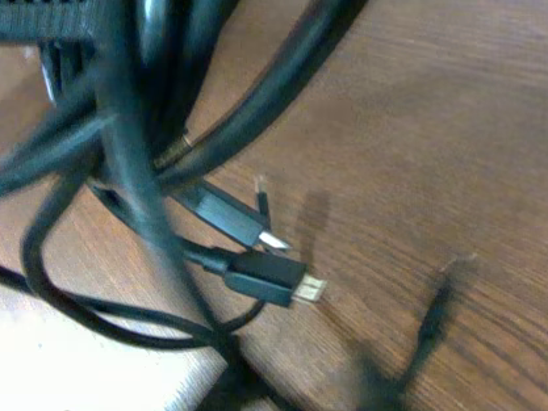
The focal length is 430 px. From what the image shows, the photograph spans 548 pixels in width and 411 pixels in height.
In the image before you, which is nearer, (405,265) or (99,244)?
(405,265)

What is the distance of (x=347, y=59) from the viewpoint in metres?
0.359

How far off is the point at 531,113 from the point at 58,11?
24.7 cm

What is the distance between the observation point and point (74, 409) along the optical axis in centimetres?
29.1

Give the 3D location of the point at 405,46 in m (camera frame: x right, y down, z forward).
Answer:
(0.105, -0.127, 0.334)

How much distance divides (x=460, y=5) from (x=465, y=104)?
11.0 centimetres

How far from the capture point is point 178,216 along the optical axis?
34.9 centimetres

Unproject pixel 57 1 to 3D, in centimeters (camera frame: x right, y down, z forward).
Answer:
(-5.8, -5.5, 11.9)

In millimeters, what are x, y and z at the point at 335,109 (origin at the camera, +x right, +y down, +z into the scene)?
(49, -75, 330)

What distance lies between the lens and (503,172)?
233 mm

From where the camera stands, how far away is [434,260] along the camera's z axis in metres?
0.225

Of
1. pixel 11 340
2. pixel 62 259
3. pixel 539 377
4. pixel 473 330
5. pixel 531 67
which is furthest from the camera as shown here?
pixel 62 259

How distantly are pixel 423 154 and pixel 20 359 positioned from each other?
1.120 ft

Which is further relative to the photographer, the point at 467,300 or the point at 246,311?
the point at 246,311

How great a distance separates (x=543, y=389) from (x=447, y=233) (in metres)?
0.088

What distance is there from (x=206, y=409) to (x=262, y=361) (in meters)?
0.188

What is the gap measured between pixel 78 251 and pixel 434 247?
12.09 inches

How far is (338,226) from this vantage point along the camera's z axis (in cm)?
26.9

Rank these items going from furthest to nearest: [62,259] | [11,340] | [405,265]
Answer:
[62,259] → [11,340] → [405,265]

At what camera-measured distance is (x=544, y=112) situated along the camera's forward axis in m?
0.241

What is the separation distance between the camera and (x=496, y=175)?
9.23 inches

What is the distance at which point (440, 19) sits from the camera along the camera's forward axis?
33.1cm

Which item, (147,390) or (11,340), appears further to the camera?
(11,340)
